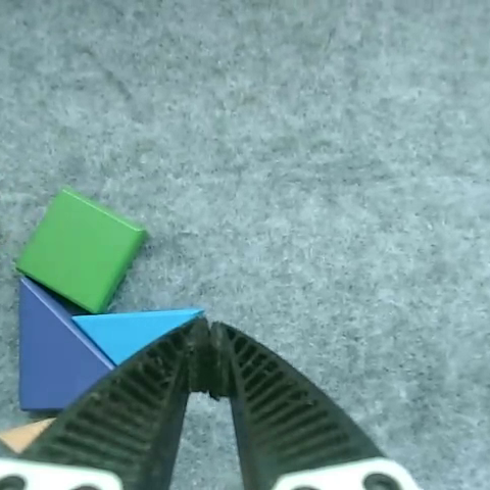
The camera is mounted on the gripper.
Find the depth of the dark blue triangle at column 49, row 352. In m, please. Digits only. 0.161
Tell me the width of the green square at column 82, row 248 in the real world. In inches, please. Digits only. 1.4
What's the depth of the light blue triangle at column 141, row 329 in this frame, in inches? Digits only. 6.3
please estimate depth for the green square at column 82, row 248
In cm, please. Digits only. 16.6
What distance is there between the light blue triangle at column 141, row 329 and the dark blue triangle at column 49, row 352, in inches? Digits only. 1.3
